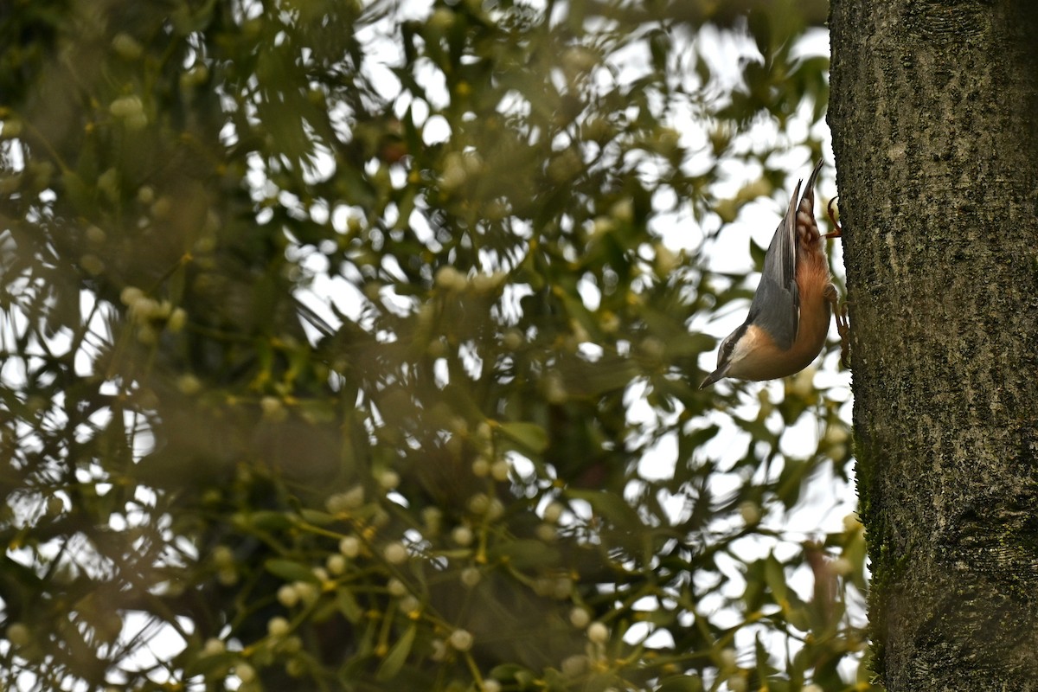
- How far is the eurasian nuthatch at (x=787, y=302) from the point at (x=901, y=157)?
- 0.17 meters.
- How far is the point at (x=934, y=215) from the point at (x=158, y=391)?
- 0.47 meters.
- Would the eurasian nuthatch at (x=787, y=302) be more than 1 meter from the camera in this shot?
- No.
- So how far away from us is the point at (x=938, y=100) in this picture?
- 0.66 meters.
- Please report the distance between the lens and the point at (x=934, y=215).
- 0.64 meters.
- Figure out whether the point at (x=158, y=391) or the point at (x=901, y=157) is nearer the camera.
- The point at (x=901, y=157).
